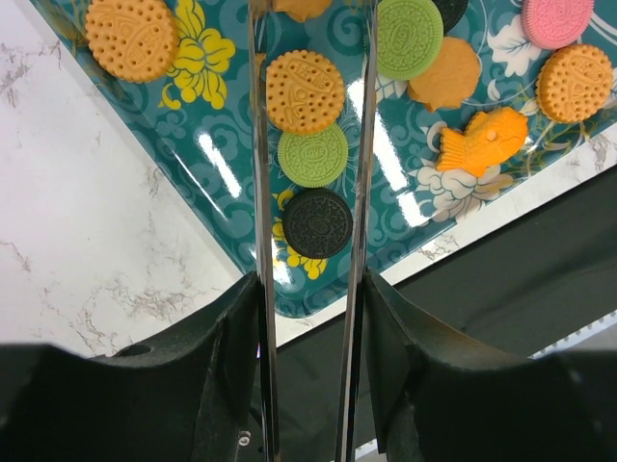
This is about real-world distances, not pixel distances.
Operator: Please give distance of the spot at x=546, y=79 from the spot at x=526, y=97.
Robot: 0.6 in
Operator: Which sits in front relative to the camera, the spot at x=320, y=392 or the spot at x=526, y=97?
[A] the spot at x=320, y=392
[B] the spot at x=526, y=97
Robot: B
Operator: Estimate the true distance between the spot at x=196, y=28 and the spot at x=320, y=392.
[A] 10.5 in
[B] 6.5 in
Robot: A
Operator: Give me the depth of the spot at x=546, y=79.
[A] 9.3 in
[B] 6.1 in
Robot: A
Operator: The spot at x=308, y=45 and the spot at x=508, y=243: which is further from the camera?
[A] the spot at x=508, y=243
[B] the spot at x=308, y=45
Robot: A
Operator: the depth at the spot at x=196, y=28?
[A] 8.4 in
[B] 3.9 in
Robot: A
